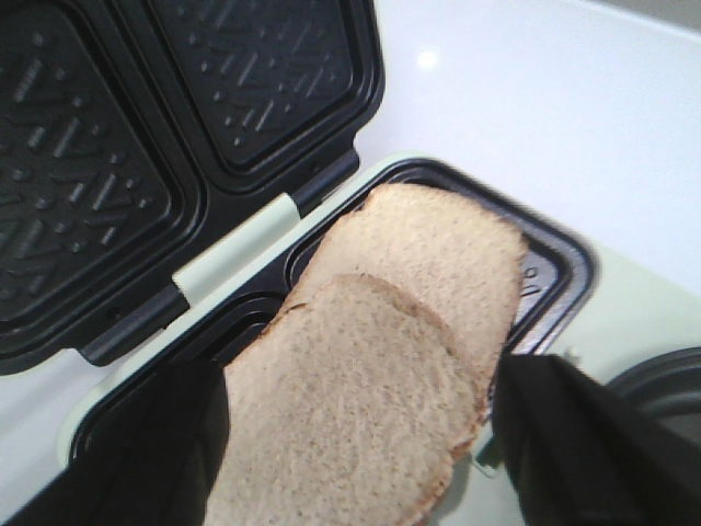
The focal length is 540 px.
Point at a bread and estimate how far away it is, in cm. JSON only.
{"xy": [427, 240], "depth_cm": 27.4}
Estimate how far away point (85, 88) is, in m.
0.212
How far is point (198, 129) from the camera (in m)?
0.251
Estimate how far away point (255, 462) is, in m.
0.207
